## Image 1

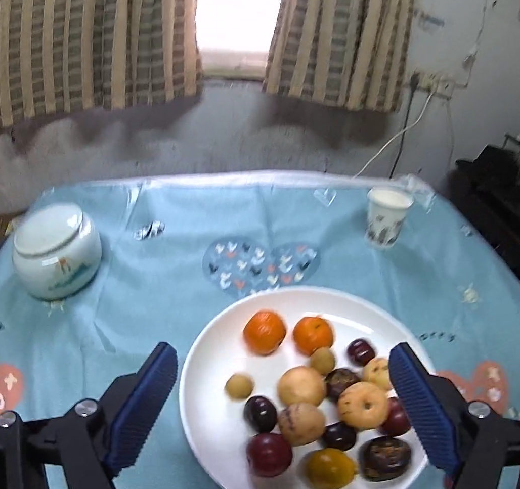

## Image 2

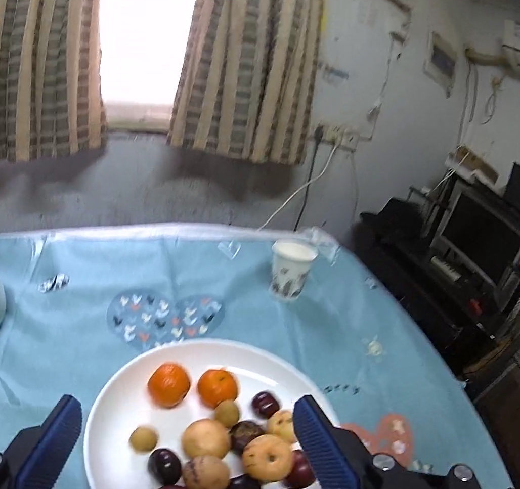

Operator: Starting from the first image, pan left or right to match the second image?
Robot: Right.
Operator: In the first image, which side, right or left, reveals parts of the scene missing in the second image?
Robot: Left.
